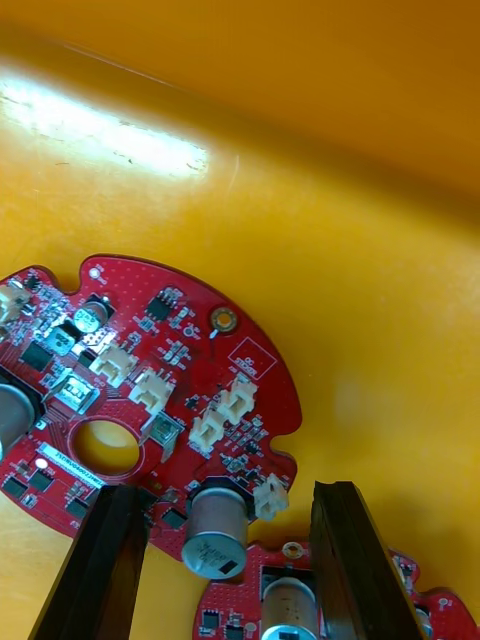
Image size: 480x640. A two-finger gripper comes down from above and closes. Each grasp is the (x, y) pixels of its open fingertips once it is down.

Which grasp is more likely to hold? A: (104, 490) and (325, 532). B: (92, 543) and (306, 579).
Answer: A

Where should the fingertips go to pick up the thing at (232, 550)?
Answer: [[146, 526], [285, 521]]

